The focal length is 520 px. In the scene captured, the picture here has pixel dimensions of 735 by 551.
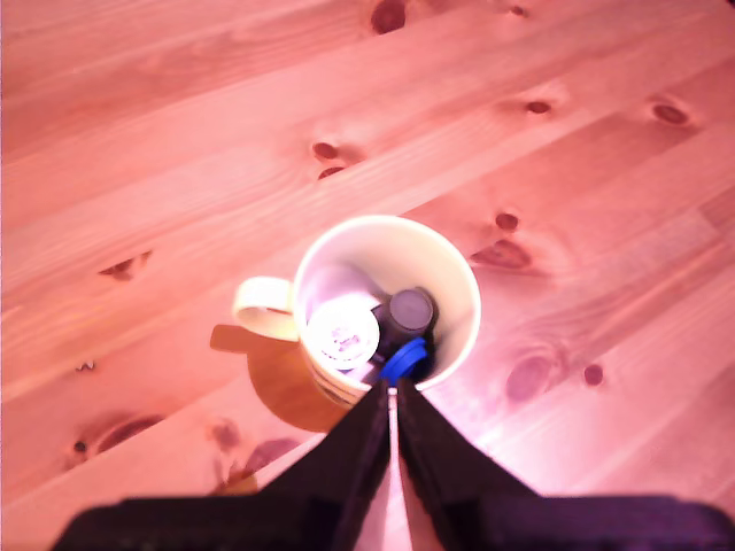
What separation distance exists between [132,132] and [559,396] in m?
0.310

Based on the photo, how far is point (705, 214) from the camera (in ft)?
1.211

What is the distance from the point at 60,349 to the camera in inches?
10.82

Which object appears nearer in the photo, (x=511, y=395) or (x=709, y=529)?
(x=709, y=529)

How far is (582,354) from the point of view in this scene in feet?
1.028

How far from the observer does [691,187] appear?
14.86 inches

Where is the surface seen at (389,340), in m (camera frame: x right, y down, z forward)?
(0.010, 0.031, 0.266)

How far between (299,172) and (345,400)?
0.160 metres

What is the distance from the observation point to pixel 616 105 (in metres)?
0.401

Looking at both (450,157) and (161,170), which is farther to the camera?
(450,157)

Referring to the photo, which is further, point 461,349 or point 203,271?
point 203,271

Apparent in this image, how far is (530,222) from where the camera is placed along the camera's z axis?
0.347m

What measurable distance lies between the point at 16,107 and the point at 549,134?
359 mm

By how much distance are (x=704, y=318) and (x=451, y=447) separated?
1.032 feet

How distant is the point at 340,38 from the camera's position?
391mm

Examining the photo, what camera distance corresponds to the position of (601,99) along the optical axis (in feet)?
1.318

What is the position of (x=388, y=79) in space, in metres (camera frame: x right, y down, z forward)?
(0.013, -0.147, 0.381)
